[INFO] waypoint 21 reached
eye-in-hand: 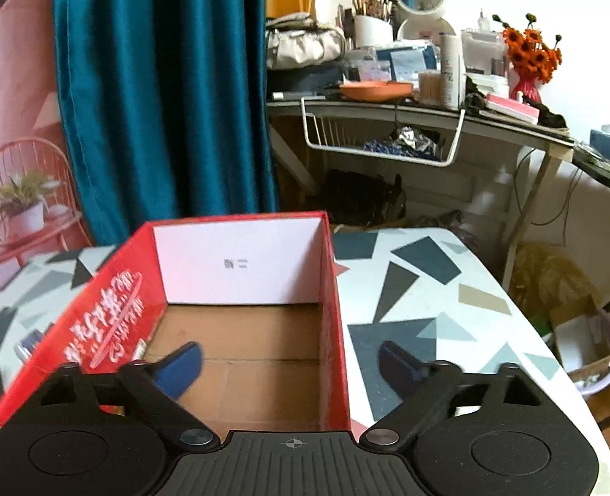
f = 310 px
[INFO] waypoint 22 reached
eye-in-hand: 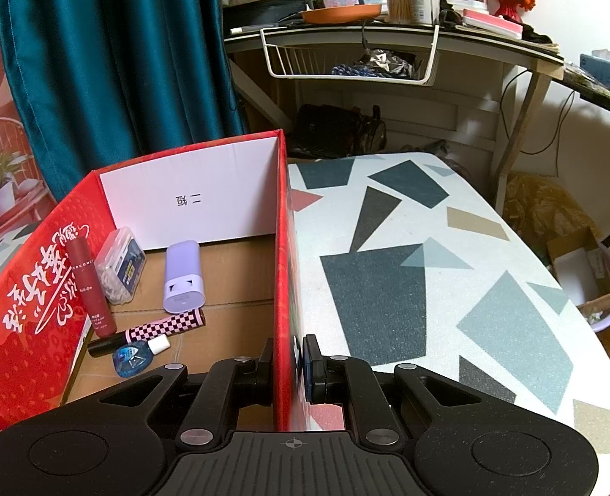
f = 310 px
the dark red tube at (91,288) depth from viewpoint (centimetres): 24
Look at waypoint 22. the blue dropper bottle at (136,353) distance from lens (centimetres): 23
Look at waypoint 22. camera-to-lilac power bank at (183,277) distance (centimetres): 28
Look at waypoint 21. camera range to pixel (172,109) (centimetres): 53
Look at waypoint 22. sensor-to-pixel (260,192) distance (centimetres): 32
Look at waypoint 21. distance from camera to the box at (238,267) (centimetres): 38
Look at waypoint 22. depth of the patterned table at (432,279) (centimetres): 29
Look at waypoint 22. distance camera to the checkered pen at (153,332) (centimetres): 25
